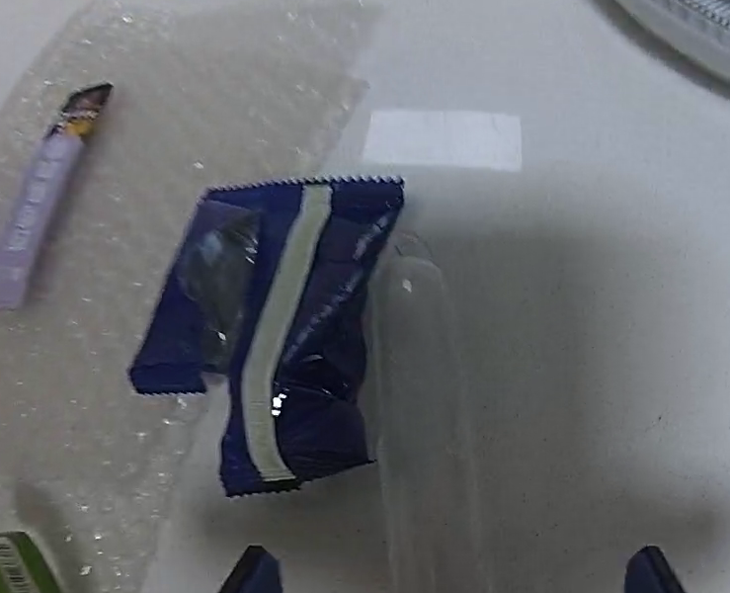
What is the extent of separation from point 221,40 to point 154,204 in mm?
92

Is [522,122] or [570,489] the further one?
[522,122]

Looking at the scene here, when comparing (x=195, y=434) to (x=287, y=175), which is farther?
(x=287, y=175)

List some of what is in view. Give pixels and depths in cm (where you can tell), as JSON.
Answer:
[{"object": "purple sachet", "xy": [44, 208], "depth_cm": 21.8}, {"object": "dark blue wrapper", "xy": [286, 326], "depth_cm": 16.0}, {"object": "clear plastic bottle", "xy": [445, 553]}]

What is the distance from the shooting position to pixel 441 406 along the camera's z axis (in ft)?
0.58

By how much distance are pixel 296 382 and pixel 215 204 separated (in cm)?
6.5

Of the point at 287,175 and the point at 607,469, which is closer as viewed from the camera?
the point at 607,469

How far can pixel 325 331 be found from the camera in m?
0.16

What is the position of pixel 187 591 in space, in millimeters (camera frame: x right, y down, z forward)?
(-56, 85, 163)

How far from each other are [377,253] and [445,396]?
0.152 ft

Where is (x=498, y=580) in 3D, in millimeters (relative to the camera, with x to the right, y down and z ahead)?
(36, 78, 152)

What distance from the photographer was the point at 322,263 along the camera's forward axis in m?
0.17

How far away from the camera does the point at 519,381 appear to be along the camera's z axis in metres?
0.17

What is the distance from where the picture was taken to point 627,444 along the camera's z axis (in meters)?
0.16

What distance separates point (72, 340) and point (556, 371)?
0.546 feet

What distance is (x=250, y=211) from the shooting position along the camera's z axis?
184 millimetres

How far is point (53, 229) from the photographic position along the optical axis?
22.3cm

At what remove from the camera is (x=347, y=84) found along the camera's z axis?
0.24m
